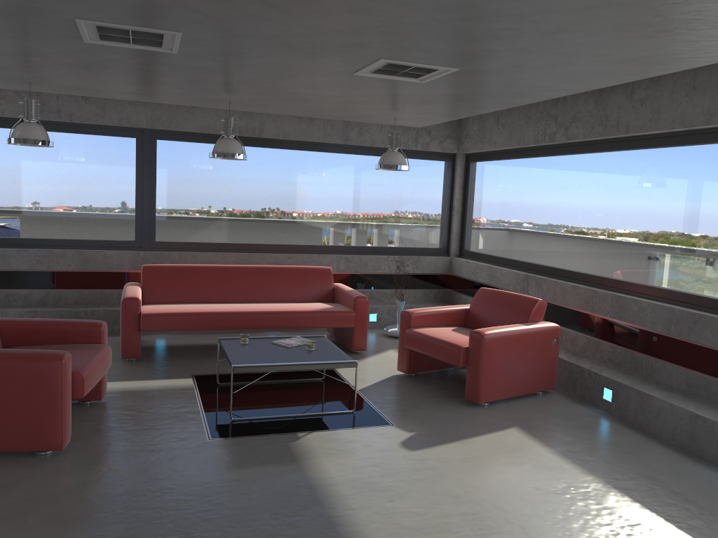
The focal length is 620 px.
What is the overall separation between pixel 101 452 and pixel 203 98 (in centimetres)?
350

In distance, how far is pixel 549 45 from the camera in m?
3.44

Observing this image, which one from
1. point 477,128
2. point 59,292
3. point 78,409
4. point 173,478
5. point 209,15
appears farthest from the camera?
point 477,128

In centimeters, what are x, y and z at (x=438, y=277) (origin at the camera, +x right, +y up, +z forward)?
(115, -13, 902)

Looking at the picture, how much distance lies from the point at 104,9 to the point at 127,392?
3.26 metres

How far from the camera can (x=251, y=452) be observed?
13.8 ft

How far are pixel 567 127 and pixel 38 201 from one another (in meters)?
6.08

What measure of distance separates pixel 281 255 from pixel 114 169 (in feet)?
7.54

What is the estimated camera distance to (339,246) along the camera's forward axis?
8568 mm

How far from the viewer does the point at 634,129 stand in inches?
225

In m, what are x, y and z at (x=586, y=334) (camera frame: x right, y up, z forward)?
(2.30, -0.66, 6.28)

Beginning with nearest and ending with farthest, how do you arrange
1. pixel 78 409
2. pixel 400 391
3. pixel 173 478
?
pixel 173 478, pixel 78 409, pixel 400 391

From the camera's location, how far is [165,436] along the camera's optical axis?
4404 mm

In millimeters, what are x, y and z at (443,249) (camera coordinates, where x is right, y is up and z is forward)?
(1235, 282, 9092)

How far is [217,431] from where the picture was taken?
4.56m

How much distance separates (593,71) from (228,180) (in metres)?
5.12

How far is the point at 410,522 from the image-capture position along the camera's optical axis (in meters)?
3.40

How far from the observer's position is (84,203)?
751cm

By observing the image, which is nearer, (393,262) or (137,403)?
(137,403)

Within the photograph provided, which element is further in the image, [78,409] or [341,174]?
[341,174]

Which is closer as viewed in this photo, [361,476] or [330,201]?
[361,476]

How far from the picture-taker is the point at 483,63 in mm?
3964

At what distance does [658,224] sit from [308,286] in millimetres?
3852
